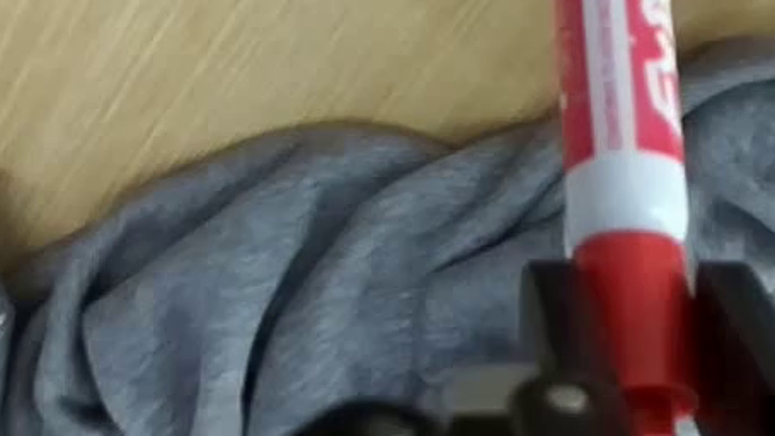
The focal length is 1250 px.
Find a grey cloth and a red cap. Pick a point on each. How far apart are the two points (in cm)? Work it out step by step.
Grey cloth: at (297, 278), depth ≈ 40.1 cm
Red cap: at (629, 261), depth ≈ 16.2 cm
Difference across the image ≈ 6.6 cm
Depth difference = 40.1 - 16.2 = 23.9 cm
Total distance = √(difference across the image² + depth difference²) = √(6.6² + 23.9²) = 24.8 cm
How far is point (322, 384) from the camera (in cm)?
38.6
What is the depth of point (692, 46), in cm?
41.0
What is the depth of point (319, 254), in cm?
40.3
